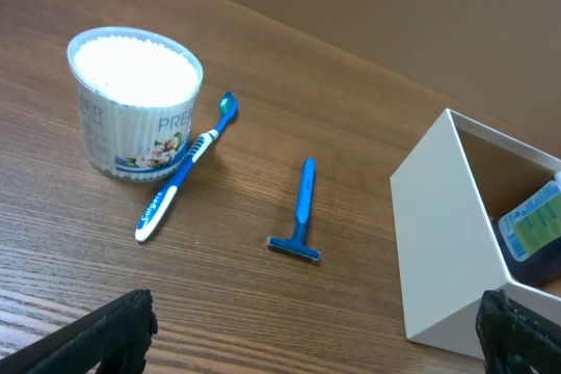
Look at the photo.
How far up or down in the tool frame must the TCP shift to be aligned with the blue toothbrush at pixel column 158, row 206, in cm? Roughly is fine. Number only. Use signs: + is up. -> -5
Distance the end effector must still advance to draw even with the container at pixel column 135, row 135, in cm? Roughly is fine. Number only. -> 14
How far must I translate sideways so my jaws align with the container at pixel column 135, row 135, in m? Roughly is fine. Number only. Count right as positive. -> -0.12
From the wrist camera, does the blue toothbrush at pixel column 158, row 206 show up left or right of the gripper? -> left
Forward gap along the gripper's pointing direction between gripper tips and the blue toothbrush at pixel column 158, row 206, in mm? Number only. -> 140
